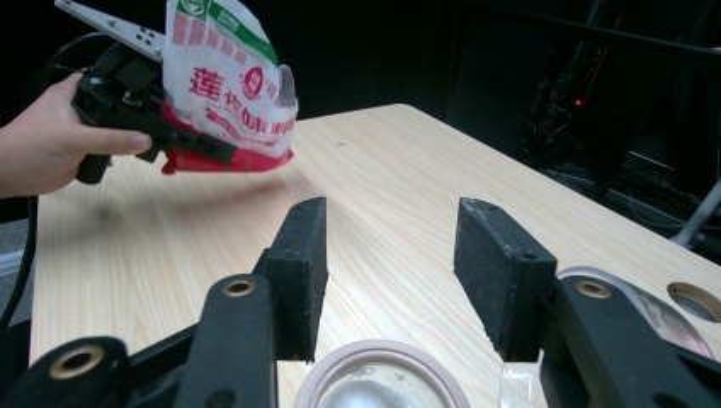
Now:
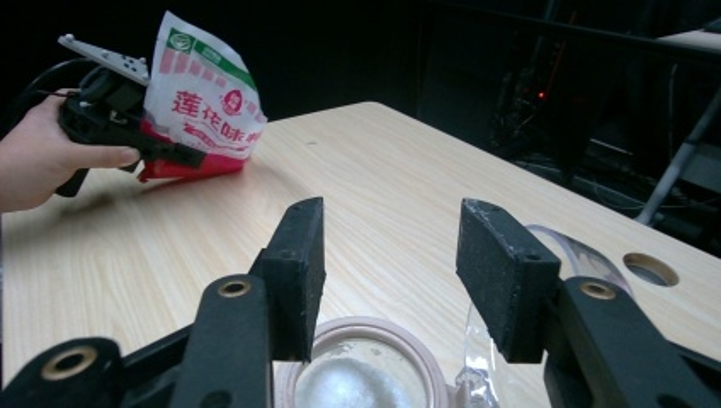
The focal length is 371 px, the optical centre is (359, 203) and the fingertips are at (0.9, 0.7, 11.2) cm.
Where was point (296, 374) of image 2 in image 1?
[317, 398]
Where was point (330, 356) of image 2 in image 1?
[352, 377]
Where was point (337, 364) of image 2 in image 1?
[359, 387]
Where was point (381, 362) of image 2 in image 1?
[404, 388]
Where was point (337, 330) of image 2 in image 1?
[362, 354]
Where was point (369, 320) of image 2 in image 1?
[395, 345]
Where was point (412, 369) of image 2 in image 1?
[438, 401]
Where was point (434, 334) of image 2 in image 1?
[458, 355]
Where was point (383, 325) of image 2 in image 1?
[409, 351]
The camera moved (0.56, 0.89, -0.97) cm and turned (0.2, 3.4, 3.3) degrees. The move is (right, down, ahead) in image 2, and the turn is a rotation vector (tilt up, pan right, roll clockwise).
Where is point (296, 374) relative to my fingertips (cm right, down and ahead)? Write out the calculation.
In image 1: (317, 398)
Lens distortion: small
Corrected for the turn = (317, 398) rotated by (-0.2, -3.4, -3.3) degrees = (306, 404)
Disparity in y = 404 - 374 = 30 px
Pixels from centre = 404 - 203 = 201 px
Depth = (focal length * move down - pixels from centre * move ahead) / disparity = (371 * 0.89 - 201 * (-0.97)) / 30 = (330.19 - (-194.97)) / 30 = 525.16 / 30 = 17.5 cm
Right of the camera = (x - centre x) * depth / focal length = (296 - 359) * 17.5 / 371 = -3.0 cm
Down from the camera = (y - centre y) * depth / focal length = (374 - 203) * 17.5 / 371 = 8.1 cm
From the fingertips = (right, down, depth) - fingertips = (-3.0, 8.1, 17.5) - (0.9, 0.7, 11.2) = (-3.9, 7.4, 6.3) cm
Between the fingers? no
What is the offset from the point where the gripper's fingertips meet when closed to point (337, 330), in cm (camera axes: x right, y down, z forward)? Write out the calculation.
In image 1: (362, 354)
Lens distortion: small
Corrected for the turn = (362, 354) rotated by (-0.2, -3.4, -3.3) degrees = (349, 356)
Disparity in y = 356 - 330 = 26 px
Pixels from centre = 356 - 203 = 153 px
Depth = (focal length * move down - pixels from centre * move ahead) / disparity = (371 * 0.89 - 153 * (-0.97)) / 26 = (330.19 - (-148.41)) / 26 = 478.6 / 26 = 18.4 cm
Right of the camera = (x - centre x) * depth / focal length = (337 - 359) * 18.4 / 371 = -1.1 cm
Down from the camera = (y - centre y) * depth / focal length = (330 - 203) * 18.4 / 371 = 6.3 cm
From the fingertips = (right, down, depth) - fingertips = (-1.1, 6.3, 18.4) - (0.9, 0.7, 11.2) = (-2.0, 5.6, 7.2) cm
Between the fingers? no
